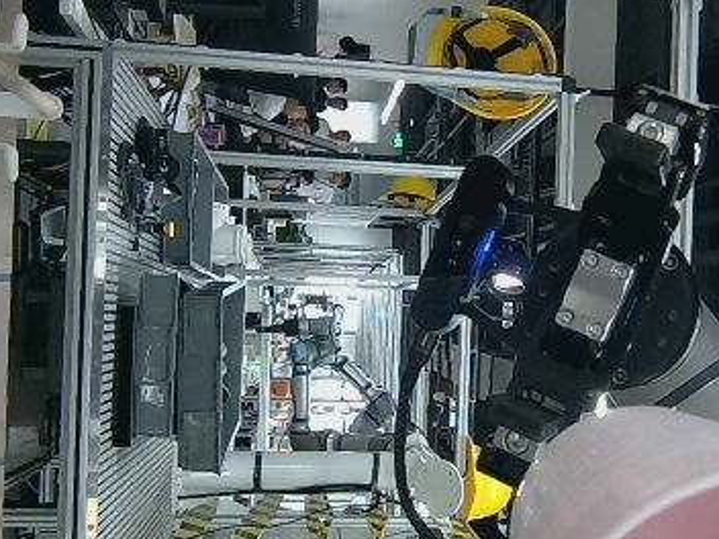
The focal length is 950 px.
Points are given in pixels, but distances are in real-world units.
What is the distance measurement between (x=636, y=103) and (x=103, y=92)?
63.33 inches

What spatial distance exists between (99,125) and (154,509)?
114.7 centimetres

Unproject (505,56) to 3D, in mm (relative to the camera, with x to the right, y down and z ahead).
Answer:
(299, -435, 1945)

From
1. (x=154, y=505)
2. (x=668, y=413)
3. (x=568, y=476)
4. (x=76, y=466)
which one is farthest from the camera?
(x=154, y=505)

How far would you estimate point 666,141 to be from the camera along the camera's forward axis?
34.3cm

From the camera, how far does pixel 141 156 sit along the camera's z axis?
209.9 cm

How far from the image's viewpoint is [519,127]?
2.089 m

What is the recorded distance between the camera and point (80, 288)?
1.809 m

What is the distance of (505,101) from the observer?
1.931 metres

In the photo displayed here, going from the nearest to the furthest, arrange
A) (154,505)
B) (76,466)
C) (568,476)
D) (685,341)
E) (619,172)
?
(568,476) → (619,172) → (685,341) → (76,466) → (154,505)

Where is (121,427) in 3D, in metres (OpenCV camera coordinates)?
(-0.497, 0.334, 2.027)

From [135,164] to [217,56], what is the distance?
13.47 inches

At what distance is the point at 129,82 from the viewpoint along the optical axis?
78.47 inches

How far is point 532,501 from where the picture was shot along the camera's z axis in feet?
0.619

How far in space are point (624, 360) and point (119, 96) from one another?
1.726 metres

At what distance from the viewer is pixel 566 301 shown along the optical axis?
334 mm

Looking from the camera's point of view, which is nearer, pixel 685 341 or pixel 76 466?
pixel 685 341

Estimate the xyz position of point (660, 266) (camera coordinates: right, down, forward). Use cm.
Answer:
(10.4, -0.1, 32.0)

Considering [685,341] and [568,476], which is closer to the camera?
[568,476]

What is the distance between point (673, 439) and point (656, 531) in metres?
0.049

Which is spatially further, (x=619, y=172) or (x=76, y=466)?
(x=76, y=466)

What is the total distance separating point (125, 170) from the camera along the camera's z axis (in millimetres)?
1998

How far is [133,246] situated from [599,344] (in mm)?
1821
